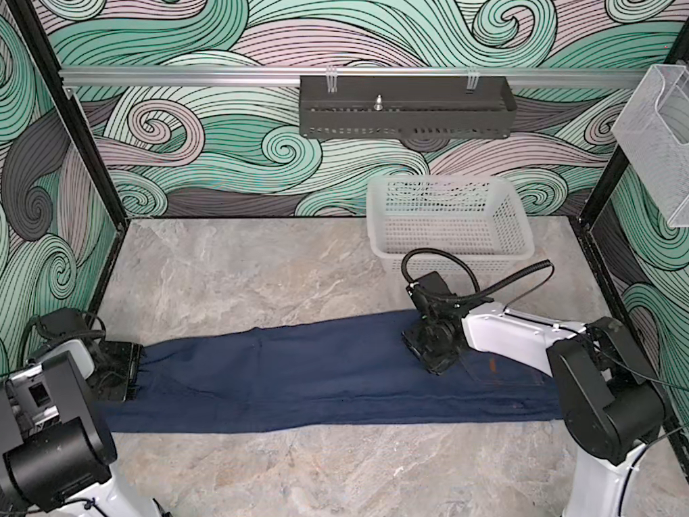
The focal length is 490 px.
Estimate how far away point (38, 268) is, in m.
0.950
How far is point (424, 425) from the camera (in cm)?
90.6
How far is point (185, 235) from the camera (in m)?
1.216
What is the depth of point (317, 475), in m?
0.845
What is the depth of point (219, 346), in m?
0.996
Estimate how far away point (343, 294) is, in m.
1.102
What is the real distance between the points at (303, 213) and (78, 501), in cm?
88.1
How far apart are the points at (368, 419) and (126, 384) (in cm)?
43.2
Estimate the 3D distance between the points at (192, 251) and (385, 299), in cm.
47.7
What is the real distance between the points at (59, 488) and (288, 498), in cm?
43.6
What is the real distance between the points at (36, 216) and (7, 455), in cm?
61.0
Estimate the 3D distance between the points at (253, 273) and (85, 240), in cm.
39.1
